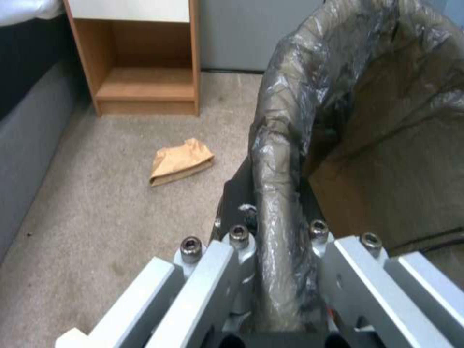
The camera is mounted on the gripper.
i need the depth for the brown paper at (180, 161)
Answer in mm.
712 millimeters
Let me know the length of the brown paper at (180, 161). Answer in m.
0.180 meters
